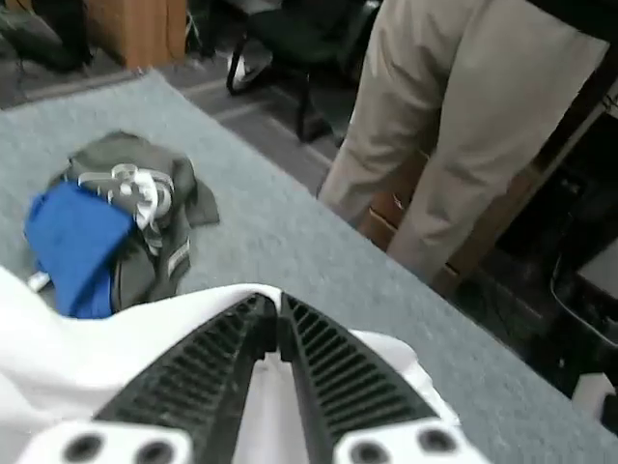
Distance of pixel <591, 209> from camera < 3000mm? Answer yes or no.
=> Yes
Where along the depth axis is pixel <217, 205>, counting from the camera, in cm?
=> It's about 55.7cm away.
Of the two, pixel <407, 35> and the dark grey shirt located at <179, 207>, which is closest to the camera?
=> Closer: the dark grey shirt located at <179, 207>
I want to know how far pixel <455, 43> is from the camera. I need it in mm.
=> I'd say 629mm.
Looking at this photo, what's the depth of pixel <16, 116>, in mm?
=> It's about 601mm away.
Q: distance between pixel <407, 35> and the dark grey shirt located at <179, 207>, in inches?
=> Roughly 17.3in.
